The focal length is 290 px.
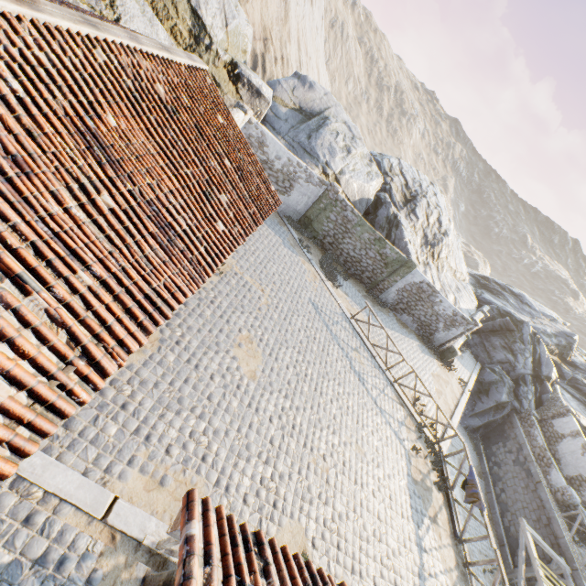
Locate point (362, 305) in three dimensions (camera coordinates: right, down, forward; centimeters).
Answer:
(394, 71, 1672)

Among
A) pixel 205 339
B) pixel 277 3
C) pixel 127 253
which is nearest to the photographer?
pixel 127 253

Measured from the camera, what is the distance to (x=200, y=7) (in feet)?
39.6

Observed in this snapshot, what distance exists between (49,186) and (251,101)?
14.3m

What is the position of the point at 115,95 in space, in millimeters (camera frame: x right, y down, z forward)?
(-2886, -3215, 4773)

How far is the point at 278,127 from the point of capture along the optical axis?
54.7 ft

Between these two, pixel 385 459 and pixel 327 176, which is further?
pixel 327 176

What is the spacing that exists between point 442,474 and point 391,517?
424cm

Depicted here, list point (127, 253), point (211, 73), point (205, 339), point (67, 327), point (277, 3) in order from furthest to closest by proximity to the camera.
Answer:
point (277, 3) > point (211, 73) > point (205, 339) > point (127, 253) > point (67, 327)

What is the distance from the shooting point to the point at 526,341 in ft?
81.0

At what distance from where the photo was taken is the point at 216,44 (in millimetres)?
12641

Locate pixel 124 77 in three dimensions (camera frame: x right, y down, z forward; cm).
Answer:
(-294, -377, 512)

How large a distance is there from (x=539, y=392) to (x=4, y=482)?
104ft

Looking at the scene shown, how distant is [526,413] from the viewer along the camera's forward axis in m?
22.5

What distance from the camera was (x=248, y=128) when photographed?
14.5m

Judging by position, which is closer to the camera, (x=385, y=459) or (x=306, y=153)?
(x=385, y=459)

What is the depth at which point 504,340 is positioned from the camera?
2522cm

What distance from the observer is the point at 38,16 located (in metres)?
4.01

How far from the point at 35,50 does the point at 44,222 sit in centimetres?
256

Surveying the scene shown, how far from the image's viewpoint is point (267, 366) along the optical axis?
9141 millimetres

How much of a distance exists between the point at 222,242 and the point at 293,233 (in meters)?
10.9

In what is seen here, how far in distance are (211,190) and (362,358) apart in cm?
981

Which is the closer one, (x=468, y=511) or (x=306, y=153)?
(x=468, y=511)
